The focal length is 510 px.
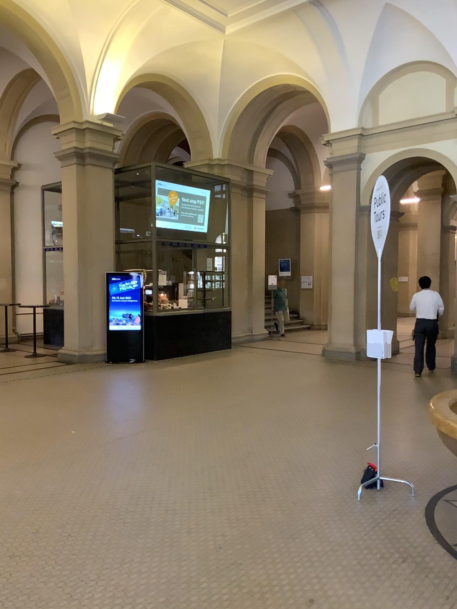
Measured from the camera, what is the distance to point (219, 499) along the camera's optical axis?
3764 millimetres

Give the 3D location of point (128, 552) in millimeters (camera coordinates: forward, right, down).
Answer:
(3059, -598, 1535)

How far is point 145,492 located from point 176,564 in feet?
3.32

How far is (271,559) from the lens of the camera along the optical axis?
2.98 m

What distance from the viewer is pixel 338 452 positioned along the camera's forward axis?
4.72 m

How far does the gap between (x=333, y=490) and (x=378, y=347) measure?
1.16 m

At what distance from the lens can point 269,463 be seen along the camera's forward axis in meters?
4.47

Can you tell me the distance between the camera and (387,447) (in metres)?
4.90

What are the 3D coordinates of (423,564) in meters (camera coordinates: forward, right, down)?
(2.94, 1.14, 1.55)

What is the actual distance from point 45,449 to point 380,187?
3.79 metres

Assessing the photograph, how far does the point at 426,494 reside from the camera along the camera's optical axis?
3.86m

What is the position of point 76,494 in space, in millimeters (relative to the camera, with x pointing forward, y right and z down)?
(3828, -1144, 1490)

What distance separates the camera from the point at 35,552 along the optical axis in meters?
3.04

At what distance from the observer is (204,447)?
489 cm

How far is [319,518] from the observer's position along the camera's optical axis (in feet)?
11.4
